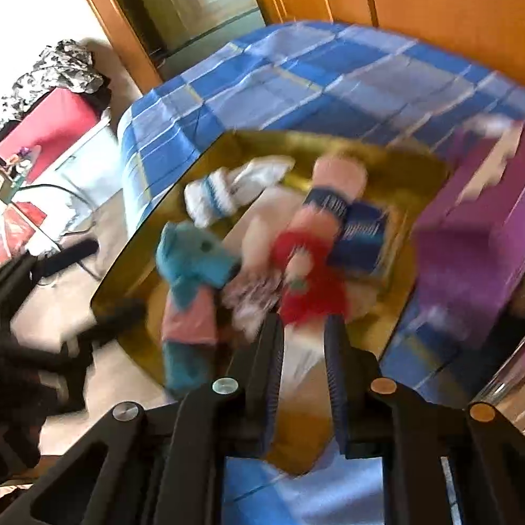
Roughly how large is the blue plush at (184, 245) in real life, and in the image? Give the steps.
Physical span ~ 6.0 cm
Endpoints: (170, 222), (208, 284)
Span in the image = sqrt((208 - 170)**2 + (284 - 222)**2) = 73 px
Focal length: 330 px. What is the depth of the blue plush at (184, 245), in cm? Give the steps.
Depth = focal length * physical span / span in the image = 330 * 6.0 / 73 = 27.1 cm
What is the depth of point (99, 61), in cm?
125.7
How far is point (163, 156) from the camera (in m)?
0.50
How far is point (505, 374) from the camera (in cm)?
13.8
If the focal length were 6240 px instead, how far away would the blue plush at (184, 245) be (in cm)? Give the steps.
Depth = focal length * physical span / span in the image = 6240 * 6.0 / 73 = 512.9 cm
